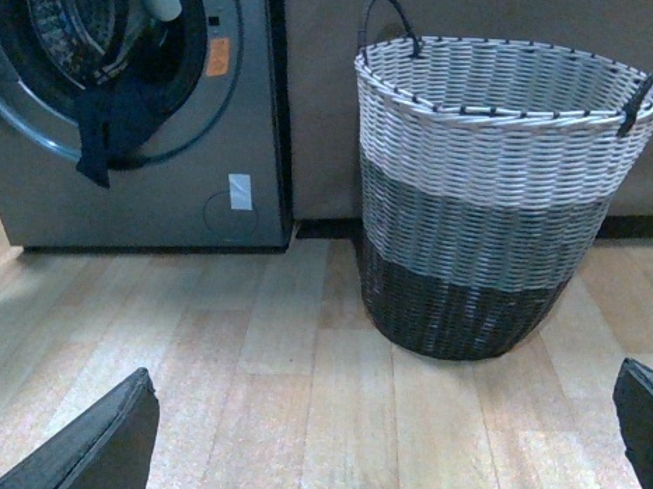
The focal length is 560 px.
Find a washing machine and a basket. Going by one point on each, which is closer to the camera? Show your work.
Washing machine: pixel (35, 11), depth ≈ 93.5 cm
Basket: pixel (499, 145), depth ≈ 68.6 cm
Comparison: 68.6 < 93.5
Answer: basket
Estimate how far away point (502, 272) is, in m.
0.783
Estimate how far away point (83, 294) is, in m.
1.067
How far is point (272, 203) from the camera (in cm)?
107.4
